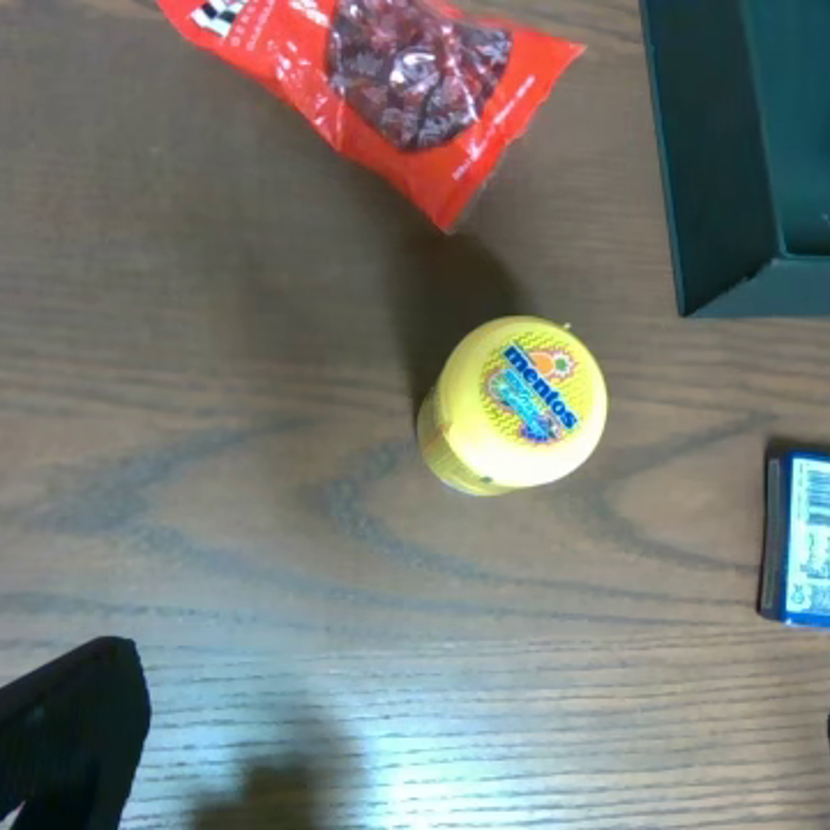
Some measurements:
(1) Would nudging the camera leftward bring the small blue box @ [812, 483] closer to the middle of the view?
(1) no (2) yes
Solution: (1) no
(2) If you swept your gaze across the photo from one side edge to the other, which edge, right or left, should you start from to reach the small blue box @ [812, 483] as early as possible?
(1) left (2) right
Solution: (2) right
